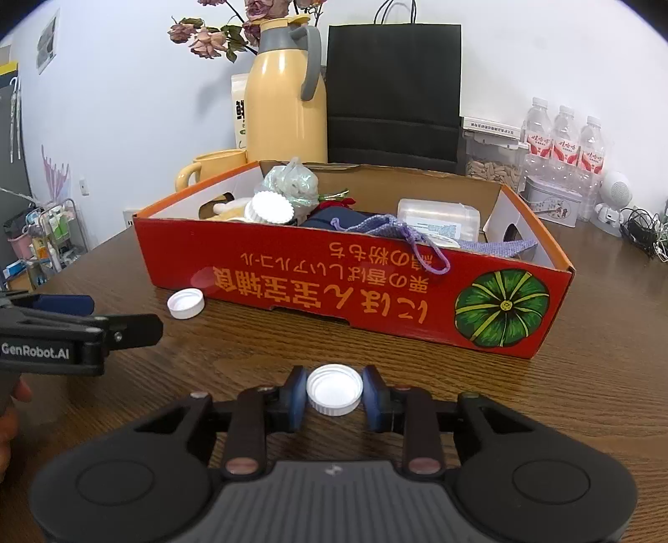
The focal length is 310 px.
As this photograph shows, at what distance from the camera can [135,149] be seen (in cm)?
86.7

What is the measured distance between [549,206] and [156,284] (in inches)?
23.03

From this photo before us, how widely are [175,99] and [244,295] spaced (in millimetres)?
893

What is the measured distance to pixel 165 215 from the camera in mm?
251

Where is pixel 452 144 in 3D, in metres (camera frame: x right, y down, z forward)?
(0.204, -0.272, 0.462)

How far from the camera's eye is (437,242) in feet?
0.732

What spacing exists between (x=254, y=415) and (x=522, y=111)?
694 millimetres

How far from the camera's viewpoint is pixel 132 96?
29.25 inches

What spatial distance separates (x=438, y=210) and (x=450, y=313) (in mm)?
154

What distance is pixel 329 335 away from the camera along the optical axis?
20.7 centimetres

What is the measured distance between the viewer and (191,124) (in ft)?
2.441

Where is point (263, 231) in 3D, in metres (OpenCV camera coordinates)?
(-0.044, -0.043, 0.184)

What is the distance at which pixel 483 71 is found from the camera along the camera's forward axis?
1.455 feet

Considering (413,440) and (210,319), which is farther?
(210,319)

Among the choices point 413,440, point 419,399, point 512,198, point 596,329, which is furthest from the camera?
point 512,198

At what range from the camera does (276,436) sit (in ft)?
0.473

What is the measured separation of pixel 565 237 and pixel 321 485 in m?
0.513

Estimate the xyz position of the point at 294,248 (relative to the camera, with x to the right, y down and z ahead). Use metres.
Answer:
(-0.024, -0.032, 0.185)

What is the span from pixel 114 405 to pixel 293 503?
0.170m

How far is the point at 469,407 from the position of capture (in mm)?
81

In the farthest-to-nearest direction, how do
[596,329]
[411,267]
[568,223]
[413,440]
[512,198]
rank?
[568,223] > [512,198] > [596,329] > [411,267] > [413,440]

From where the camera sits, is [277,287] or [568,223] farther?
[568,223]
